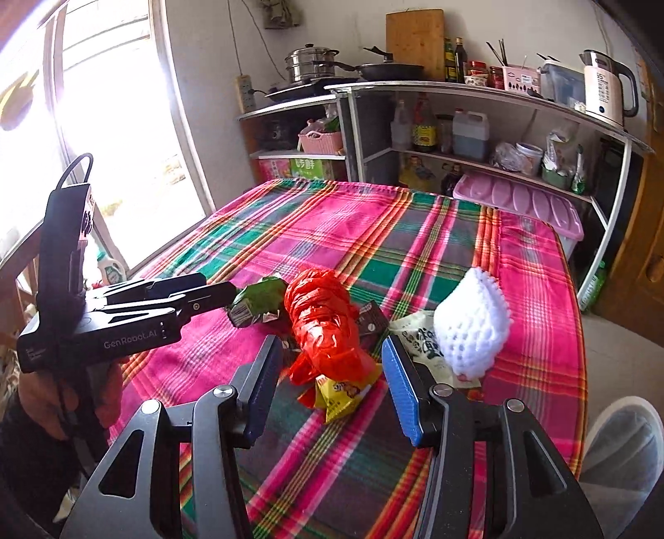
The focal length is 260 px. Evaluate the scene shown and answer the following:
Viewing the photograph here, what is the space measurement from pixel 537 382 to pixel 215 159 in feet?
4.92

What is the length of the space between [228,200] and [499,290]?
1.47m

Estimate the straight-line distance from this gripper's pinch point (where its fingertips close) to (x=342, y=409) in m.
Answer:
0.05

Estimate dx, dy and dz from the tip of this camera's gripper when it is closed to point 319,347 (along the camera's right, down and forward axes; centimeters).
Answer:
(-0.7, 0.0, 0.3)

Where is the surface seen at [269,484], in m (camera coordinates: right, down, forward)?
(-0.040, 0.135, 0.124)

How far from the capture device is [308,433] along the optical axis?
0.496ft

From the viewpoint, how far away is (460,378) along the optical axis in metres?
0.15

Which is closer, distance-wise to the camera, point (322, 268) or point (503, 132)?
point (322, 268)

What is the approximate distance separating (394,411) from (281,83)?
1.45 metres

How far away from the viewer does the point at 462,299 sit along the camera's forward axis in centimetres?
15.2

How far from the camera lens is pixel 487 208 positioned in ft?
1.07

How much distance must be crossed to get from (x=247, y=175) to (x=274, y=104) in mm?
451

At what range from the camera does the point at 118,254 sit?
1.02 metres

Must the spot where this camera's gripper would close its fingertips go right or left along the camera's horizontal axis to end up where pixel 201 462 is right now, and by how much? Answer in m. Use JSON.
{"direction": "left", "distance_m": 0.033}

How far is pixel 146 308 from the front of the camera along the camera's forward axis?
0.419ft

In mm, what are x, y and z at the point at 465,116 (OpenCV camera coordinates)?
(562, -675, 792)

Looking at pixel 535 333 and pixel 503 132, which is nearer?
pixel 535 333

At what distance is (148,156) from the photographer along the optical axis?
3.518 feet

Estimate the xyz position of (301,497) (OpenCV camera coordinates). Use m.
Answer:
(-0.018, 0.137, 0.116)

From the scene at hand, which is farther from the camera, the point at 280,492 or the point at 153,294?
the point at 153,294

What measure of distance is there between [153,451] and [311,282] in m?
0.15

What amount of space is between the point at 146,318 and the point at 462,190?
99.0 cm

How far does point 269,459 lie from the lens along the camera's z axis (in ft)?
0.45

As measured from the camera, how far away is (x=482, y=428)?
0.199ft

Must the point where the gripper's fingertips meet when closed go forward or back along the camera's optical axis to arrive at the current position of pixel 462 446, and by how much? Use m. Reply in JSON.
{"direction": "back", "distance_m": 0.079}

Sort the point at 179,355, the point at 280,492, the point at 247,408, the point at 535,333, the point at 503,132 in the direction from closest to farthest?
the point at 247,408 → the point at 280,492 → the point at 535,333 → the point at 179,355 → the point at 503,132

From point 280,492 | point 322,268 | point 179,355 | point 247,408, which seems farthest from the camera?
point 322,268
